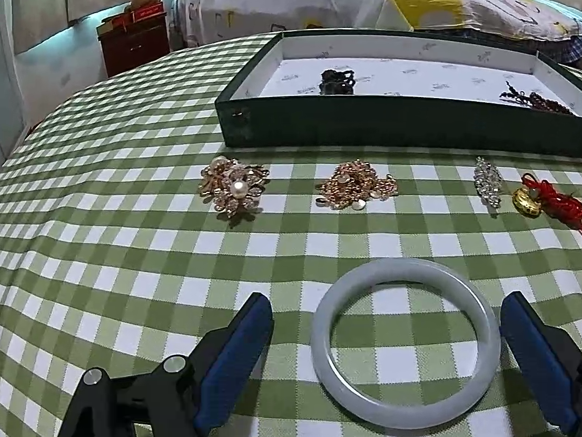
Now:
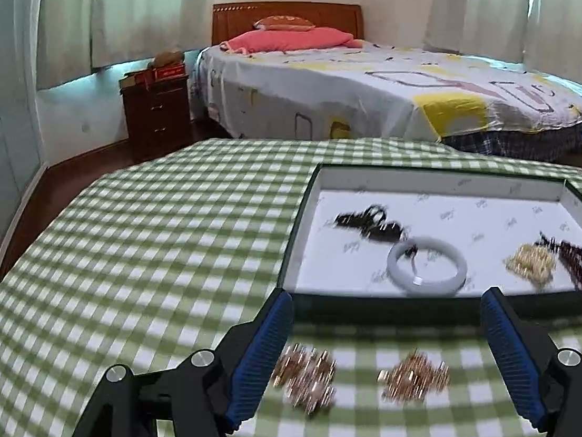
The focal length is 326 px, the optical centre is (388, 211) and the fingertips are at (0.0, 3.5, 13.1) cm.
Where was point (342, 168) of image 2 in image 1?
[304, 35]
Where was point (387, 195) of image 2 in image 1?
[350, 59]
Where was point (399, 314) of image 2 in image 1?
[346, 130]
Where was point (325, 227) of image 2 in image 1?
[284, 80]
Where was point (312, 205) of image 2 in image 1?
[271, 64]
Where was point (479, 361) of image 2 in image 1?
[434, 177]
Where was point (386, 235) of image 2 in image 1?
[345, 90]
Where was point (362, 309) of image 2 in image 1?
[304, 119]
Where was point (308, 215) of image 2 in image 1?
[265, 69]
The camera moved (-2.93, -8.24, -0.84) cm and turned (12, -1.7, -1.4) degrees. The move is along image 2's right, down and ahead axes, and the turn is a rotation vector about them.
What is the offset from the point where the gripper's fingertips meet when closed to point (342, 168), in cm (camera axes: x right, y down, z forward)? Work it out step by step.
Same point in image 1: (304, 35)
Lens distortion: too large to triangulate
Estimated depth ≈ 37.8 cm
Right of the camera = (x - centre x) · depth / focal length = (342 - 388) · 37.8 / 326 = -5.3 cm
Down from the camera = (y - centre y) · depth / focal length = (168 - 211) · 37.8 / 326 = -5.0 cm
From the fingertips = (right, down, depth) - fingertips = (-5.3, -5.0, 37.8) - (0.0, 3.5, 13.1) = (-5.3, -8.5, 24.7) cm
Between the fingers? no
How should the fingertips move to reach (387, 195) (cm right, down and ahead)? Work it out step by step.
Same point in image 1: (350, 59)
Lens distortion: too large to triangulate
Estimated depth ≈ 38.7 cm
Right of the camera = (x - centre x) · depth / focal length = (387 - 388) · 38.7 / 326 = -0.1 cm
Down from the camera = (y - centre y) · depth / focal length = (195 - 211) · 38.7 / 326 = -1.9 cm
From the fingertips = (right, down, depth) - fingertips = (-0.1, -1.9, 38.7) - (0.0, 3.5, 13.1) = (-0.1, -5.4, 25.6) cm
Between the fingers? no
